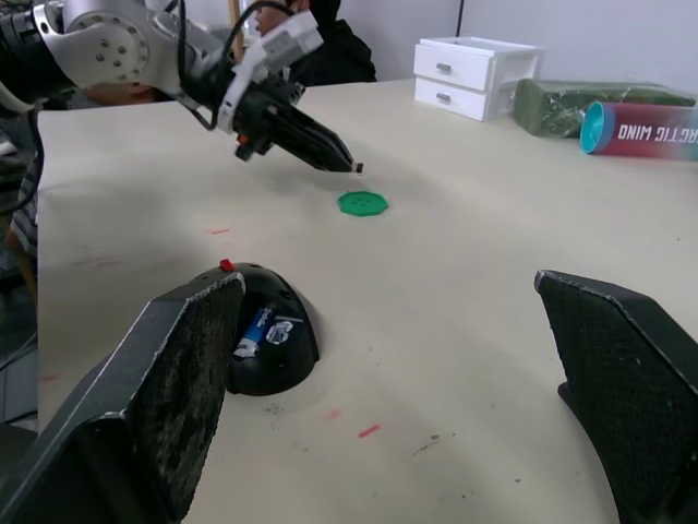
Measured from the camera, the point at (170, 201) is 0.413 m away.
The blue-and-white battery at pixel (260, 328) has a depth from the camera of 0.221 m.
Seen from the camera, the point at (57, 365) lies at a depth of 0.239 m.
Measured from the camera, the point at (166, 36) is 0.331 m away.
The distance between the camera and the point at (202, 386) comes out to 0.075 m.
